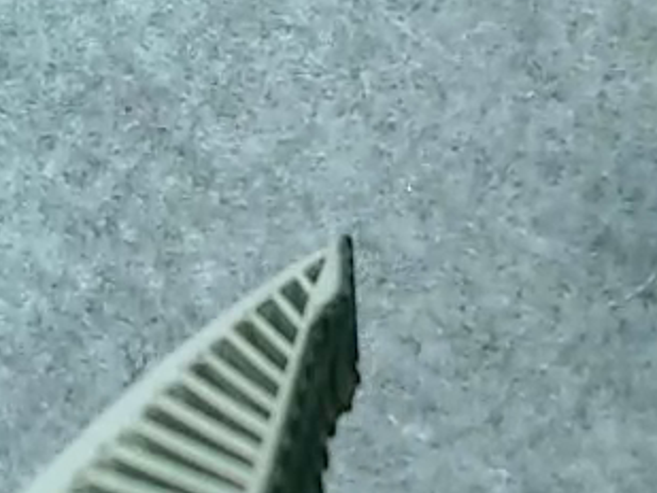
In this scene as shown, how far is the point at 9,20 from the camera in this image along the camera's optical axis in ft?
0.717

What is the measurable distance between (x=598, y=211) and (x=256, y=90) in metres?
0.077

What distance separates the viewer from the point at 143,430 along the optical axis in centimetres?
9.7

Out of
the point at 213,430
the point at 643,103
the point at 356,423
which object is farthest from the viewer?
the point at 356,423

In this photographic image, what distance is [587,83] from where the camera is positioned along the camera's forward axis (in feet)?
0.614

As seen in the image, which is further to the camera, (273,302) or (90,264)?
(90,264)

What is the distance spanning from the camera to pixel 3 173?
0.732ft

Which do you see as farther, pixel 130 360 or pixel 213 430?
pixel 130 360

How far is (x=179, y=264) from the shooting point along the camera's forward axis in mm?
215

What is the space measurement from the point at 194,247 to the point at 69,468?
0.122 meters

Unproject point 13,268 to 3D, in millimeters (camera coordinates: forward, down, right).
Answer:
(226, 4, -69)

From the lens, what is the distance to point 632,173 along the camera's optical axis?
0.187 meters

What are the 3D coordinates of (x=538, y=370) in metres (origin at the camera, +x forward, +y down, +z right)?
(0.198, 0.026, 0.043)

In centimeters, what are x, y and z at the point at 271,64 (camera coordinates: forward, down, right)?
(20.4, -3.9, -1.2)

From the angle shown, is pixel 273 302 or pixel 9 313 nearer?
pixel 273 302

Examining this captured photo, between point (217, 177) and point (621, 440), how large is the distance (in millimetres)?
101

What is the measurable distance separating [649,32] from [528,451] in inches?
3.52

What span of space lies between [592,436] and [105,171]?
0.388ft

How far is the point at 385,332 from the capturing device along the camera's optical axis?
0.205 metres

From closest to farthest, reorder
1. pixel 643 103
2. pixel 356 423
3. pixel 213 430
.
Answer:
pixel 213 430, pixel 643 103, pixel 356 423

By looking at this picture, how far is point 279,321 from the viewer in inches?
4.45

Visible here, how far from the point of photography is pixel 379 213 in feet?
0.663

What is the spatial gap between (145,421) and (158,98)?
125 millimetres
